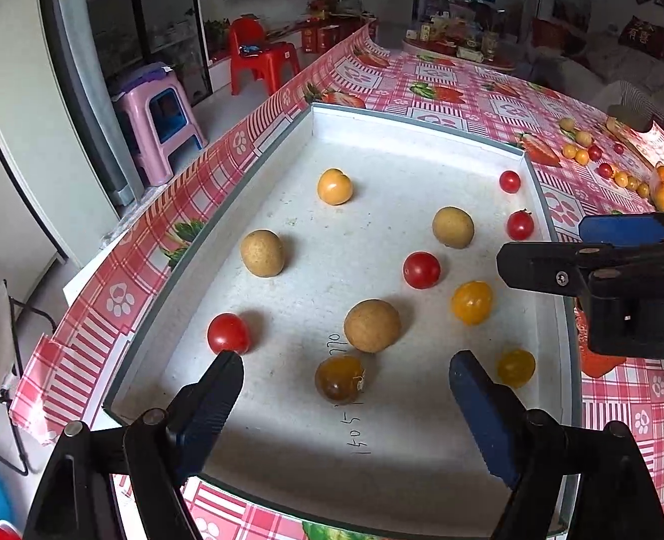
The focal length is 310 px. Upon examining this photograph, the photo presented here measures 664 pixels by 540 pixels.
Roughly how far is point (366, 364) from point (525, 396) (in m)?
0.091

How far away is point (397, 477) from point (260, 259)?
13.1 centimetres

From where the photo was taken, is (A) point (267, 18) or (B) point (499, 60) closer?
(B) point (499, 60)

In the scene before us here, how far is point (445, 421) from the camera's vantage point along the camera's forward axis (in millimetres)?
130

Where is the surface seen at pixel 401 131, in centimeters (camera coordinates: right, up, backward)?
(6.4, 12.8, -26.1)

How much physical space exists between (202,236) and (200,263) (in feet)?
0.050

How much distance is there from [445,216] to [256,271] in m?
0.120

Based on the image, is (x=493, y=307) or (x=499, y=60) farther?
(x=499, y=60)

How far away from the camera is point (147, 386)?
0.431ft

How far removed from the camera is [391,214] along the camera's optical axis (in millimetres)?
217

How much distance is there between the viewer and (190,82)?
1.543 meters

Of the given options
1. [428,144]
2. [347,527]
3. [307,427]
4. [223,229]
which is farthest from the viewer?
[428,144]

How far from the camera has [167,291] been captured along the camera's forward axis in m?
0.142

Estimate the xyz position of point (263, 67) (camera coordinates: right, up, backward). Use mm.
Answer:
(-446, 1274, -1621)

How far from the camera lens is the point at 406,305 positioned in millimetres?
170

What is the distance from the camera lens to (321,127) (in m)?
0.279

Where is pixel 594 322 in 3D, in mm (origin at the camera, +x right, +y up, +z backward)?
(64, -13, -55)

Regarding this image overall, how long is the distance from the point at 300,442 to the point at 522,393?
11.9 cm

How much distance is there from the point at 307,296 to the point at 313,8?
3841 millimetres

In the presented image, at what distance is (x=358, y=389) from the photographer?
128mm

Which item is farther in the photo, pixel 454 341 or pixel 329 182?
pixel 329 182

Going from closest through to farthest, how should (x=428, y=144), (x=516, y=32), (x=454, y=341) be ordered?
(x=454, y=341), (x=428, y=144), (x=516, y=32)

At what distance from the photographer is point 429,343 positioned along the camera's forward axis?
0.512 ft
